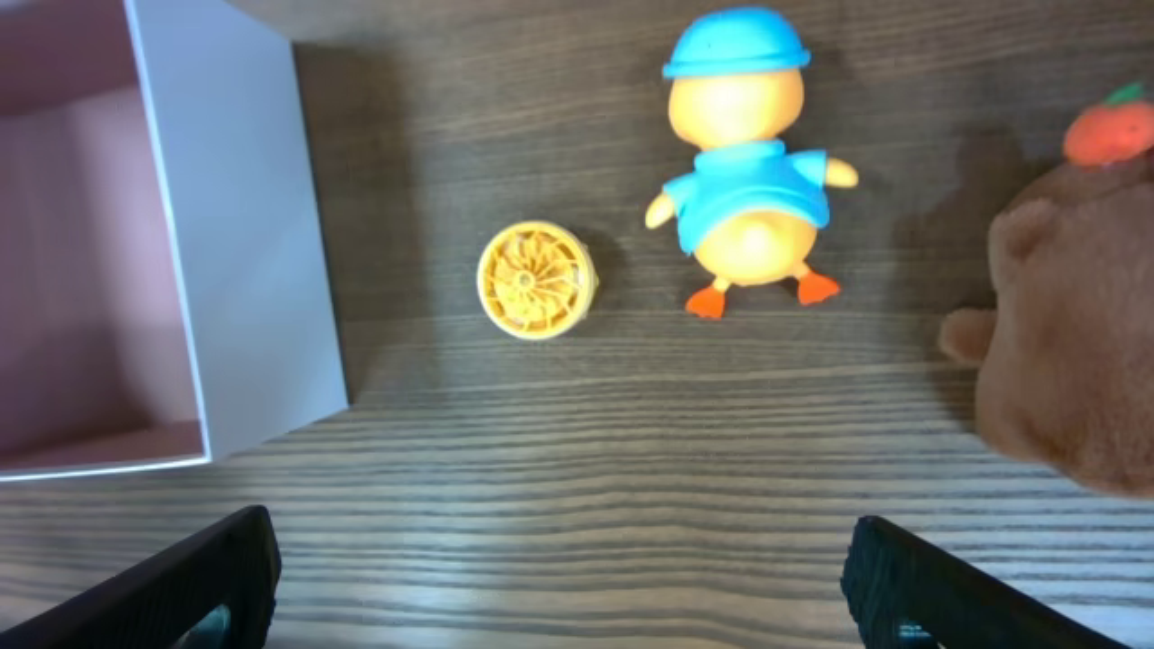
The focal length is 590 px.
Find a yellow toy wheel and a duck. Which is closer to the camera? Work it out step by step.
Yellow toy wheel: at (534, 273), depth ≈ 25.3 cm
Duck: at (747, 206), depth ≈ 20.8 cm
Compare the depths: 20.8 < 25.3
Answer: duck
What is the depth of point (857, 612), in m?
0.09
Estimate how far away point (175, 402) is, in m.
0.32
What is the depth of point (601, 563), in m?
0.28
